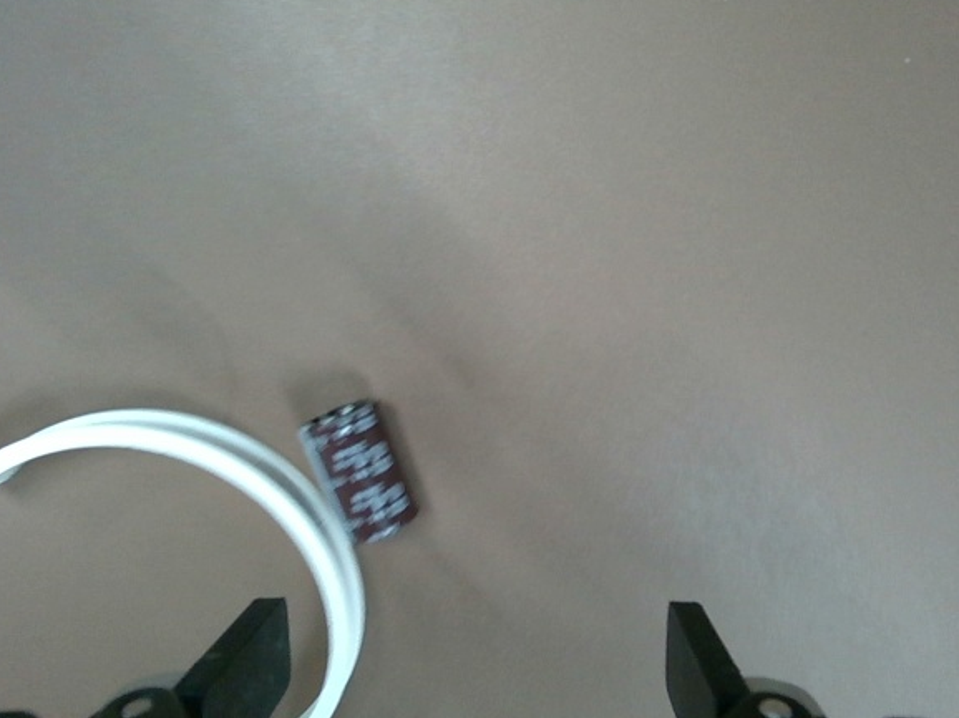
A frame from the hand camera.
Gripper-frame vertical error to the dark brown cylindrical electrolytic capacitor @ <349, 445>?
Up: 0.039m
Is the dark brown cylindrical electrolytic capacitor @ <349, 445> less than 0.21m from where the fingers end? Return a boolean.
True
